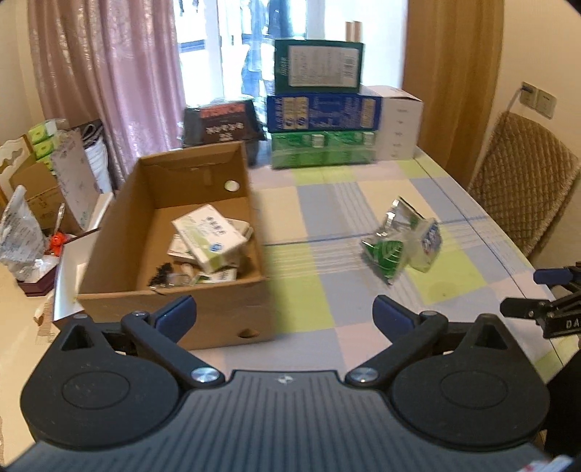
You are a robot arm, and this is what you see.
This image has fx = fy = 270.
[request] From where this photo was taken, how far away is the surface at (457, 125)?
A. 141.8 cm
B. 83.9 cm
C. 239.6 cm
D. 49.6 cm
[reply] B
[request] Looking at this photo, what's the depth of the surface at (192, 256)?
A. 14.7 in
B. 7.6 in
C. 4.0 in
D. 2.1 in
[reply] A
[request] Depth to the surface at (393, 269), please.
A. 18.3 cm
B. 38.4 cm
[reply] B
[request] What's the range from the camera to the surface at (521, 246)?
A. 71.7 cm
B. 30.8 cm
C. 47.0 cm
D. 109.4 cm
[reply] A
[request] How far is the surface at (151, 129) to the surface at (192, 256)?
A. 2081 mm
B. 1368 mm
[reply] B
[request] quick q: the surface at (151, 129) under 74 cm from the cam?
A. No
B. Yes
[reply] A
